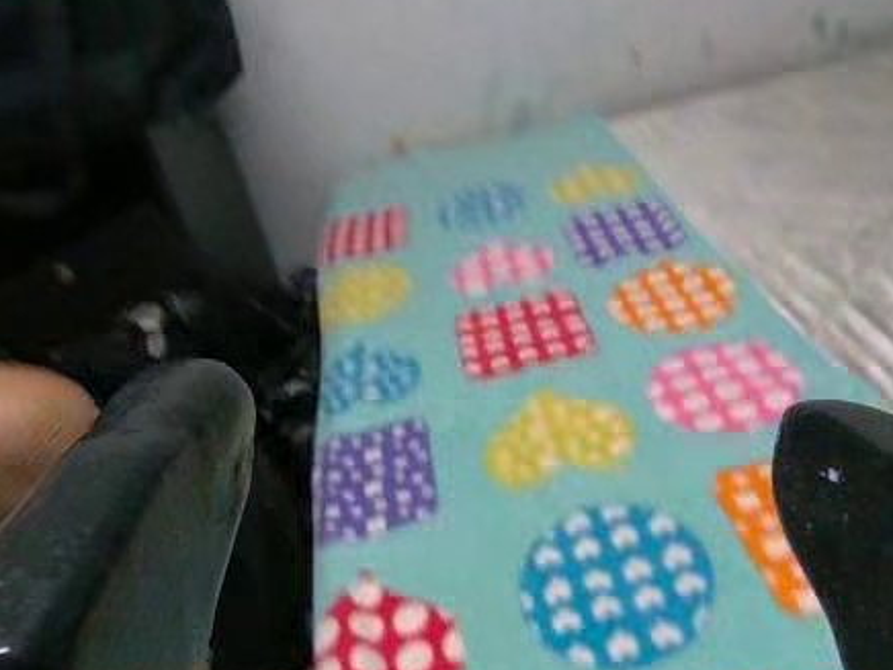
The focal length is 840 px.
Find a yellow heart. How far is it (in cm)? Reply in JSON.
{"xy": [361, 294], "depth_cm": 97.9}
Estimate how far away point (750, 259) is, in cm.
87.1
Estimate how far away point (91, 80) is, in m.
0.892
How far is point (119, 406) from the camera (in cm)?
8.4
